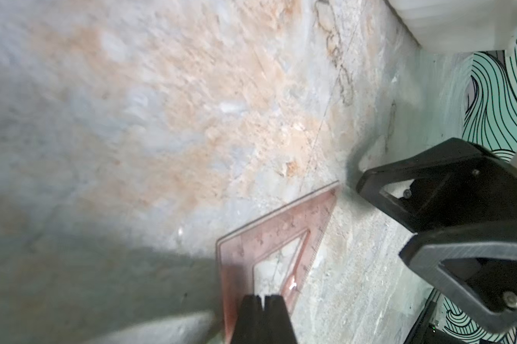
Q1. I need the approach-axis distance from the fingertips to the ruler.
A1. 1.4 inches.

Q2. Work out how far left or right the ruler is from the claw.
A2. Right 0.7 inches.

